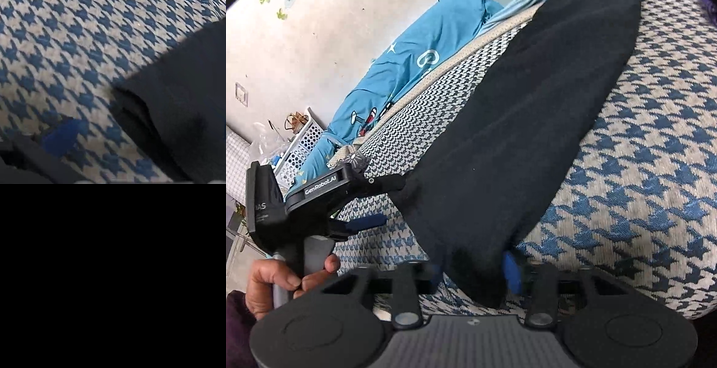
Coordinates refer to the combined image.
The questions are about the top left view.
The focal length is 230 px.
Query: delta depth the spot at pixel column 20, row 29 vs the spot at pixel column 79, row 178 in mm? Just the number.
Result: 126
Query: delta depth the spot at pixel column 165, row 7 vs the spot at pixel column 112, row 105 in mm? Just the number.
Result: 77
Query: delta depth the spot at pixel column 201, row 52 vs the spot at pixel column 12, row 175 in mm? Just the number.
Result: 156
